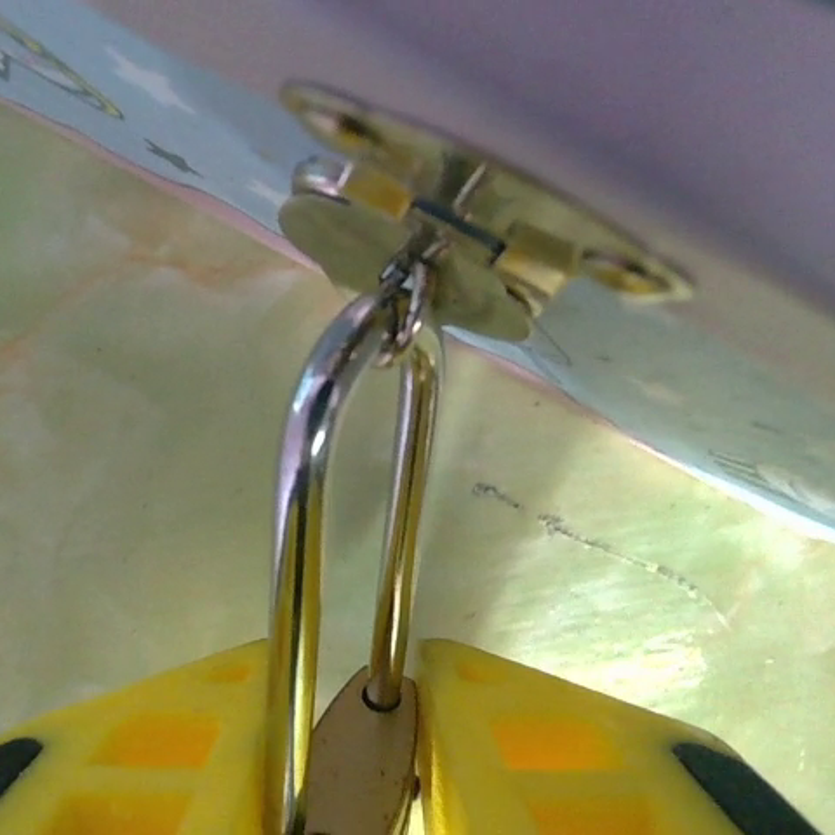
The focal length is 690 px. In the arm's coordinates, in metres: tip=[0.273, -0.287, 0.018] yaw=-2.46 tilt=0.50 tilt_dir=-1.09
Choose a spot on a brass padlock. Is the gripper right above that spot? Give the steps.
Brass padlock: at (371, 757)
Where the gripper would land: (352, 630)
Error right in the image ≈ 0.001 m
Error up in the image ≈ -0.008 m
Image right, in the arm's axes = (cos(yaw), sin(yaw)) = (cos(-2.46), sin(-2.46)) = (-0.777, -0.630)
Image up, in the arm's axes = (-sin(yaw), cos(yaw)) = (0.630, -0.777)
Move = error right × image right + error up × image up = 0.001 × (-0.777, -0.630) + (-0.008) × (0.630, -0.777) = (-0.006, 0.006) m
New position = tip + move = (0.273, -0.287) + (-0.006, 0.006) = (0.267, -0.281) m
Distance to move = √((-0.006)² + 0.006²) = 0.008 m
Lined up (within 0.02 m)? 0.008 < 0.02, so yes
